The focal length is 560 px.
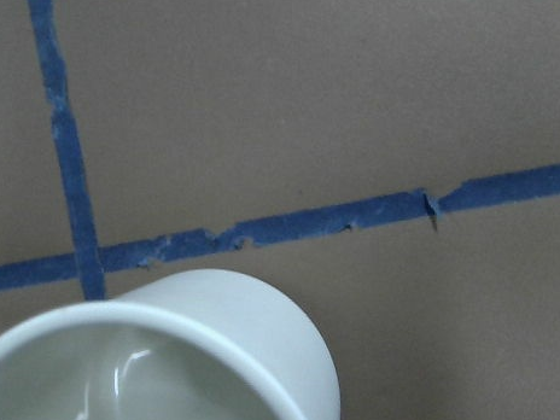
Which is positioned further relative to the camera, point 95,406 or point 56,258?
point 56,258

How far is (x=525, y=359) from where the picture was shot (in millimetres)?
188

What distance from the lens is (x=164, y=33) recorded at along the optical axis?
200mm

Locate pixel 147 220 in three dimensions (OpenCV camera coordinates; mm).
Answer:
(-48, 4, 203)

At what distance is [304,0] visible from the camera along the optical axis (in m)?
0.193

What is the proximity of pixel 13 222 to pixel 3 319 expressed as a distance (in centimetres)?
3.7

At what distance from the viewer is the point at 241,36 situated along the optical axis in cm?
19.7

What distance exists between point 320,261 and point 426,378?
5.3 centimetres

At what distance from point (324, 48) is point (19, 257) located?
137 millimetres

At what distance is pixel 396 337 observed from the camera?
193mm

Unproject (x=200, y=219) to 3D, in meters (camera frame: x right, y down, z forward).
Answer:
(-0.029, 0.003, 0.201)

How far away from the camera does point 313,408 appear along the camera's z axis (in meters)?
0.171

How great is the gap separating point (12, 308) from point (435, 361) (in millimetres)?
156

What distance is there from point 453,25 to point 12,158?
16.7 centimetres

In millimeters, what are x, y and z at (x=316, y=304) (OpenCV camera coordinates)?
(13, 33, 196)

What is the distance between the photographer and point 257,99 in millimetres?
197

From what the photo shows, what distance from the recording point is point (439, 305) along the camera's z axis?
0.191 m

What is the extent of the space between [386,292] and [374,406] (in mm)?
39

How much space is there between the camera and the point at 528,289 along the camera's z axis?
187 mm

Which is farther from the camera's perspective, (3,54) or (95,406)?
(3,54)
